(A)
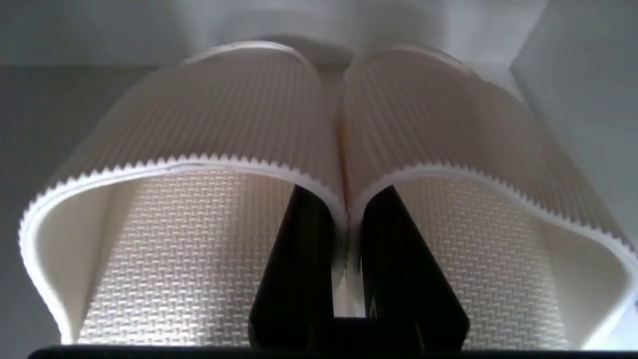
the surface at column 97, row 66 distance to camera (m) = 0.249
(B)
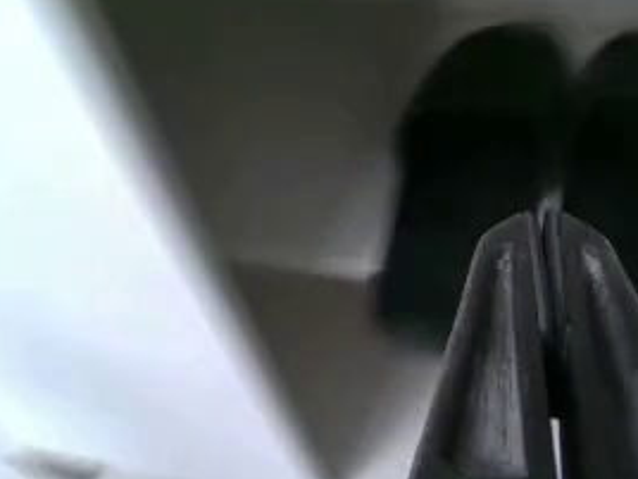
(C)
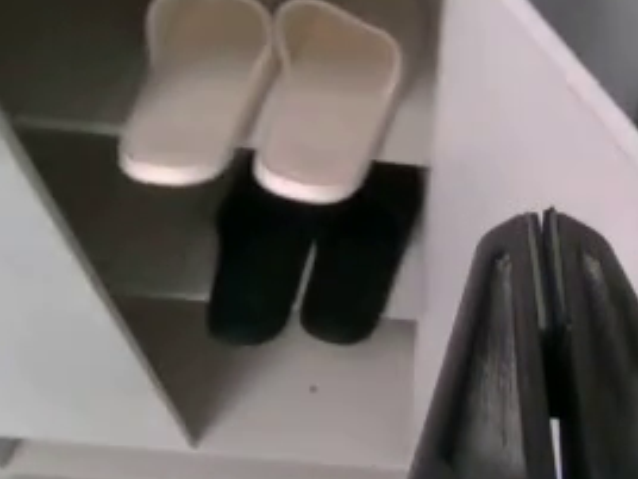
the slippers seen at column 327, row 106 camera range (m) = 0.596
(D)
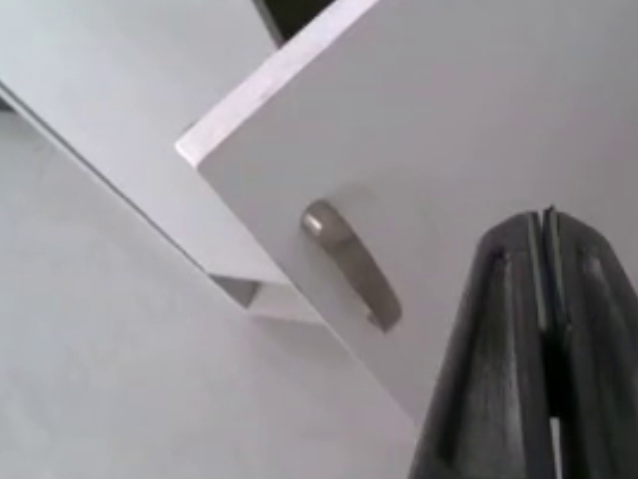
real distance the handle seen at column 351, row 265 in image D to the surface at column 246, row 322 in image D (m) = 0.915
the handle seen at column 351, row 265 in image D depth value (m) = 0.313
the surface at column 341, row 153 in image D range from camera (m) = 0.288
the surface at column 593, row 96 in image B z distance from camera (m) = 0.475
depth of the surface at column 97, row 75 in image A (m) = 0.242
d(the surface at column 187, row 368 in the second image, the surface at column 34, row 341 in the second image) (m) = 0.094
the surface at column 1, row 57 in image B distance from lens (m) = 0.297
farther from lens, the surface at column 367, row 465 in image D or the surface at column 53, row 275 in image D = surface at column 53, row 275 in image D
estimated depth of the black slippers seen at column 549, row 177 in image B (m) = 0.466
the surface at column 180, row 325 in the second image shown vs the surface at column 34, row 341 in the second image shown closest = surface at column 180, row 325 in the second image shown
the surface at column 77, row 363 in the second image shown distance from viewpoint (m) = 0.517
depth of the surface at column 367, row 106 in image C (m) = 0.597
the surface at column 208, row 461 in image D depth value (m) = 1.142
